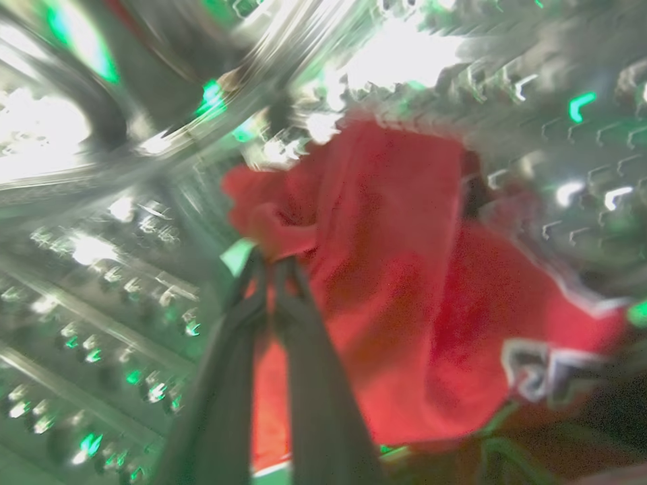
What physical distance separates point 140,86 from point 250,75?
8.8 cm

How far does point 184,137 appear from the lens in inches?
11.02

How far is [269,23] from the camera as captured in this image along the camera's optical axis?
0.798ft

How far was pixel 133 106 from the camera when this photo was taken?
0.812ft

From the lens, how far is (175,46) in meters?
0.227

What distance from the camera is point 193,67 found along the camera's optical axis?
0.245 meters

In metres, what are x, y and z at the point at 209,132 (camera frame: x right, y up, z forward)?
(-0.100, 0.097, 0.282)

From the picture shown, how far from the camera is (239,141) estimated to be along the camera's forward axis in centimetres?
28.0

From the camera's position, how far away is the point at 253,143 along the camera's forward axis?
280 millimetres

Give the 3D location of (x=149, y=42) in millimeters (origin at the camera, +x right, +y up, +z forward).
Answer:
(-122, 142, 215)

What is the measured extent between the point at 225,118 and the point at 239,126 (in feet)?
0.048

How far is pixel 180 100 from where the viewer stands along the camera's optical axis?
10.28 inches

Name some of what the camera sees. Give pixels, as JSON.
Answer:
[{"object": "trimmed garment", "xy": [389, 282]}, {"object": "steel drum", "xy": [19, 323]}]

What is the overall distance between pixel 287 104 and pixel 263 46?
0.156ft
